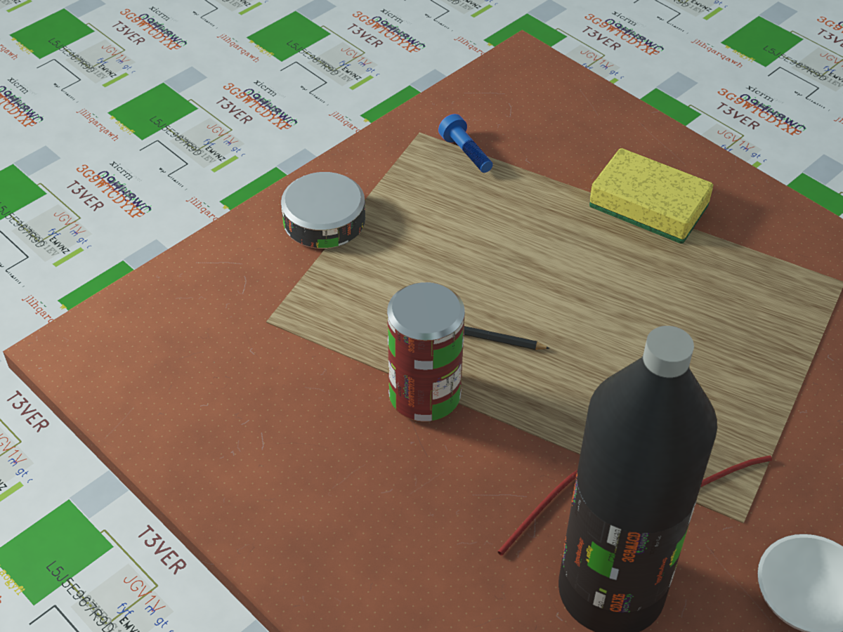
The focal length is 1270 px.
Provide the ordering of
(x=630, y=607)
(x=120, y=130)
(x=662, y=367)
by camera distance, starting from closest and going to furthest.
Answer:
(x=662, y=367) < (x=630, y=607) < (x=120, y=130)

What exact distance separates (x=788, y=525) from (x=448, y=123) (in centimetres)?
56.6

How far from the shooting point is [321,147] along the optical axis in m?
2.73

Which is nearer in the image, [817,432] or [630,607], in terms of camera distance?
[630,607]

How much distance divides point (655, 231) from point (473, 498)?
0.38 metres

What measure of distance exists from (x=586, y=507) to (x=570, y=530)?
6.0cm

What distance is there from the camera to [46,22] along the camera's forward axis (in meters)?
3.01

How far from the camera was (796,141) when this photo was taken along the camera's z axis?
2.75 metres

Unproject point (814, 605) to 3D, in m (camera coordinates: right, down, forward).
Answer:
(0.318, 0.235, 1.031)

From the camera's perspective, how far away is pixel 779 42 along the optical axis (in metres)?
2.98

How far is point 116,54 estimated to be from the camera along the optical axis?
9.632 ft

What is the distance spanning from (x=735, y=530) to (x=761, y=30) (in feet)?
7.16

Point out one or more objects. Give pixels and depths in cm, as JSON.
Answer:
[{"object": "bottle", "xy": [636, 486], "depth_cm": 85.9}, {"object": "sponge", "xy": [650, 195], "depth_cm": 130.5}]

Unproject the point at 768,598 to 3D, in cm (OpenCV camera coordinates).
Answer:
(27.5, 22.4, 101.0)

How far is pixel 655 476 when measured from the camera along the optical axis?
846 mm

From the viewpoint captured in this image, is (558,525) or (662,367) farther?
(558,525)

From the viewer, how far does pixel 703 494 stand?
110.4 cm

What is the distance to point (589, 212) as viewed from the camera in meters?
1.33
